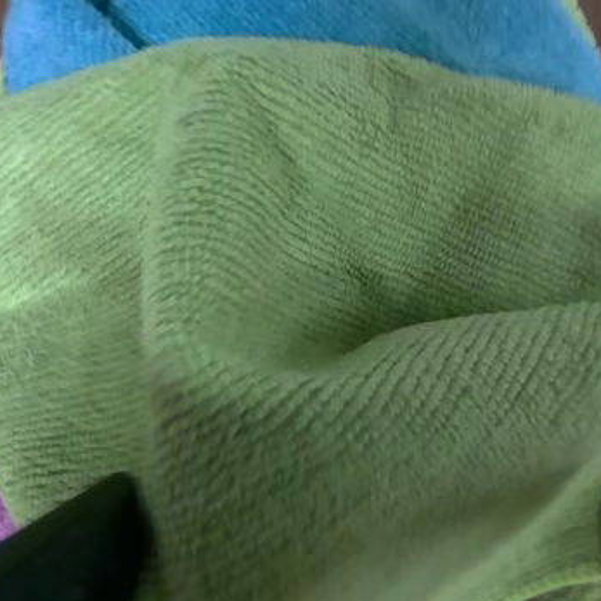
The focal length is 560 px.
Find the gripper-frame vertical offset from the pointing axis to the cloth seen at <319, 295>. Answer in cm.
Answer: 3.2 cm up
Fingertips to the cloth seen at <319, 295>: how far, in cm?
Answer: 3.8 cm
